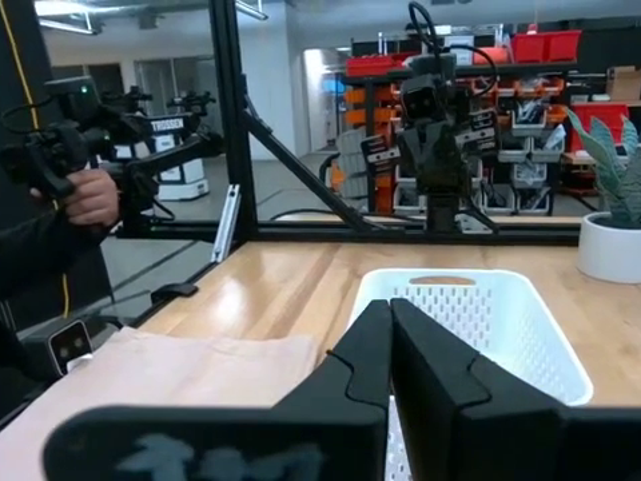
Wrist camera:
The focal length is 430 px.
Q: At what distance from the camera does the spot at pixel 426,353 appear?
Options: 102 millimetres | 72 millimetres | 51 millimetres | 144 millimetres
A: 72 millimetres
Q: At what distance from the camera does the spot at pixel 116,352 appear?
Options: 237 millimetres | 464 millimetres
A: 464 millimetres
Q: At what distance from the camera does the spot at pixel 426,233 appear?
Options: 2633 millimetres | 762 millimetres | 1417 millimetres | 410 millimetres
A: 762 millimetres
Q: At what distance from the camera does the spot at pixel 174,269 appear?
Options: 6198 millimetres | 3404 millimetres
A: 3404 millimetres
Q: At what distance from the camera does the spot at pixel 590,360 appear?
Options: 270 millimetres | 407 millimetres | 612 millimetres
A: 407 millimetres
